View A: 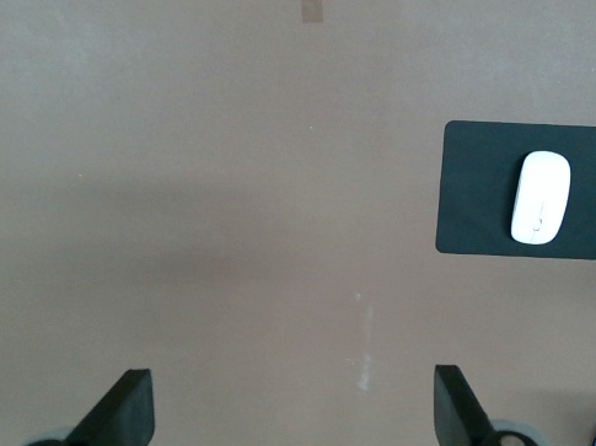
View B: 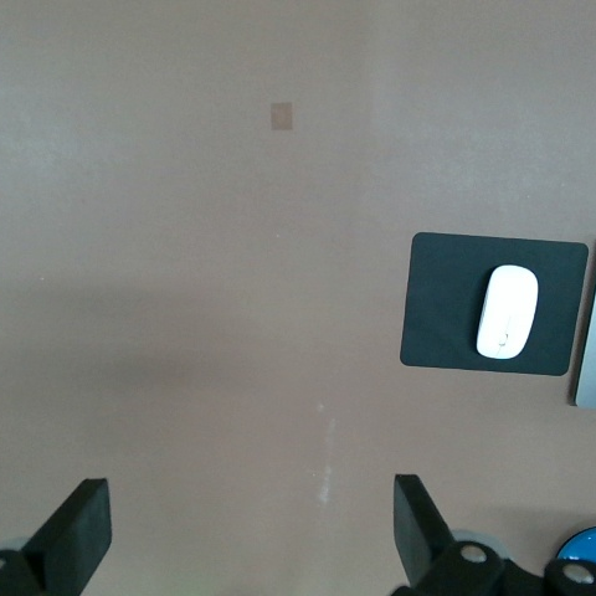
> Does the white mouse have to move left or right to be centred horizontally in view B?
left
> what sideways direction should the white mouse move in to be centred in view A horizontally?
left
